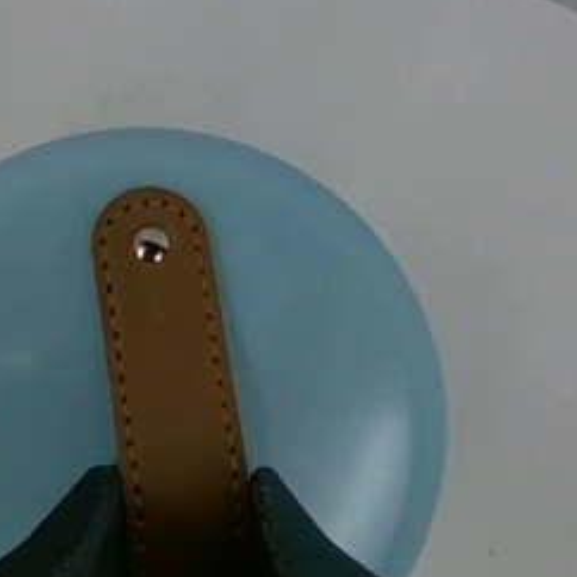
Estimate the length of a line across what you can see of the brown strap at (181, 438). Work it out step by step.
Real size ≈ 1.9 cm
Opposite edges: (118, 443), (240, 435)
Size in pixels = √((240 - 118)² + (443 - 435)²) = 122 px
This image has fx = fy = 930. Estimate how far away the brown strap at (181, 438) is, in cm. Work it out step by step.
Depth = focal length × real size / size in pixels = 930 × 1.9 / 122 = 14.5 cm
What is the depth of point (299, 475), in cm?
15.9
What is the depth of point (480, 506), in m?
0.344
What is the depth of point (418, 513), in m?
0.167
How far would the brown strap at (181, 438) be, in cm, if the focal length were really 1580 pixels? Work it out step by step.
Depth = focal length × real size / size in pixels = 1580 × 1.9 / 122 = 24.6 cm
